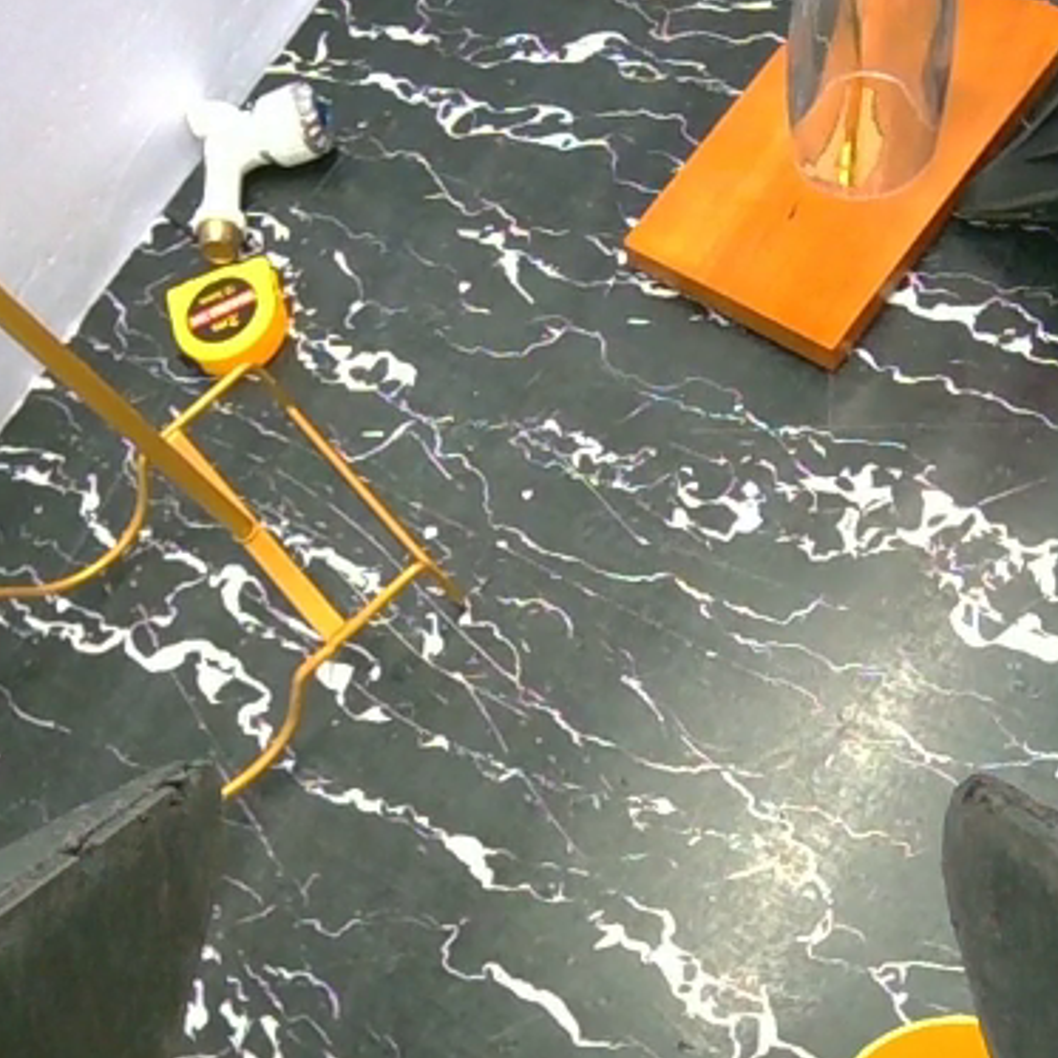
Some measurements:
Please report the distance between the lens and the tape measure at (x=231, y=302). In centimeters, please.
about 62.8 cm
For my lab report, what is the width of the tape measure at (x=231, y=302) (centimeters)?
about 5.8 cm
